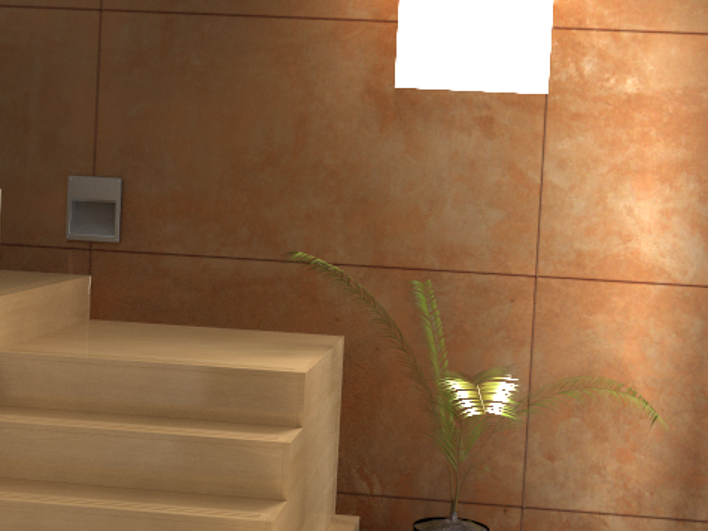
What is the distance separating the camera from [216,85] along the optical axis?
17.4 ft

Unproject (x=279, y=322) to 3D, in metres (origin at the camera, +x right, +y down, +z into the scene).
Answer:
(-0.30, 0.23, 5.32)

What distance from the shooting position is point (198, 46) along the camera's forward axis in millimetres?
5290

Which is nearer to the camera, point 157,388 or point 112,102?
point 157,388

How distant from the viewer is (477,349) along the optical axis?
17.2ft

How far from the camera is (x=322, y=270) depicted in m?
4.96

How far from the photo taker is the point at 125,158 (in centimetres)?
535

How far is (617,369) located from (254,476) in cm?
174

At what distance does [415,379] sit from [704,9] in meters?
1.82

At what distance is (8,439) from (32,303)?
71 cm

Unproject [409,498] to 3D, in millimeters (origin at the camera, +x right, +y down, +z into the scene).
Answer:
(221, 931, 5309)

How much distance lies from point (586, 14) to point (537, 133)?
498mm

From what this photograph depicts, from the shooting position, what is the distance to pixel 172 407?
4.36m

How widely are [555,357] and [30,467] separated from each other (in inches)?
82.5

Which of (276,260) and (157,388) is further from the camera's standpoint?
(276,260)

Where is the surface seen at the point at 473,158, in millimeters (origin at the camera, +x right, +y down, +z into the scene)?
(469, -420, 5189)

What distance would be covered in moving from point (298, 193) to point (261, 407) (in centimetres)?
122

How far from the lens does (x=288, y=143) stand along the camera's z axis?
527 cm

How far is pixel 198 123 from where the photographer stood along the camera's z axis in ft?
17.4

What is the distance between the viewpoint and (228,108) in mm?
5291
